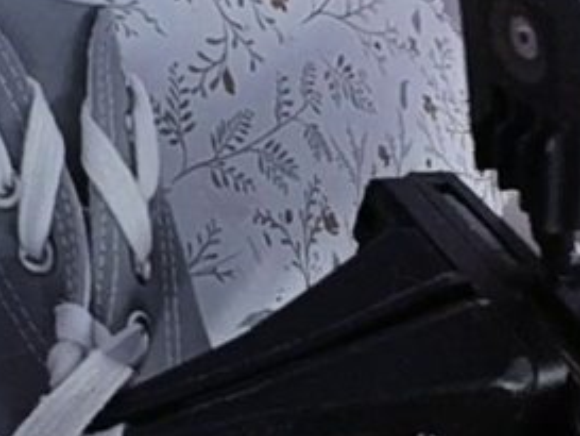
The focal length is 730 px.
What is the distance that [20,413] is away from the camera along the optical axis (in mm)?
144

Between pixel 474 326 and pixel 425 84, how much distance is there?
0.37 m

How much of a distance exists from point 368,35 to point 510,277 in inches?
11.81

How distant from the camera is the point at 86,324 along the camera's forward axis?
0.14 meters

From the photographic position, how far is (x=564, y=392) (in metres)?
0.14

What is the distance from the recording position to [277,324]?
141 millimetres

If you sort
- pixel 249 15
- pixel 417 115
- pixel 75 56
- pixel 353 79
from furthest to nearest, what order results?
pixel 417 115 → pixel 353 79 → pixel 249 15 → pixel 75 56

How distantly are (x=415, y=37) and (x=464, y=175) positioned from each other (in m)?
0.10

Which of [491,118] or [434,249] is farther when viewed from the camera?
[434,249]

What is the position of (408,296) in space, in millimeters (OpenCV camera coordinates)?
(24, 16, 142)

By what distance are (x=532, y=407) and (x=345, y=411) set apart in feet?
0.12

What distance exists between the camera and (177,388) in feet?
0.43

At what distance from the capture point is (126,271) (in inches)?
5.92

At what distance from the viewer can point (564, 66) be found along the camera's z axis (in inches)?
4.01

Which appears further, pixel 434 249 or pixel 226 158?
pixel 226 158

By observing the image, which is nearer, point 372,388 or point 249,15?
point 372,388

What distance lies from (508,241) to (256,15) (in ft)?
0.66

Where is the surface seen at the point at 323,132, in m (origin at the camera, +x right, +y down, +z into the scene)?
(0.016, -0.040, 0.346)

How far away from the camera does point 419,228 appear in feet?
0.53

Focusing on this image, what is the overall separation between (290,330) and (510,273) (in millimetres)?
51

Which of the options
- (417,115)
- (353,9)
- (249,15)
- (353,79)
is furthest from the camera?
(417,115)

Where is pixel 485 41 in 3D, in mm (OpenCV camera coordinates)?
(34, -29, 120)

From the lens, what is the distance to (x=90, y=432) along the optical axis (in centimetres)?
12.7
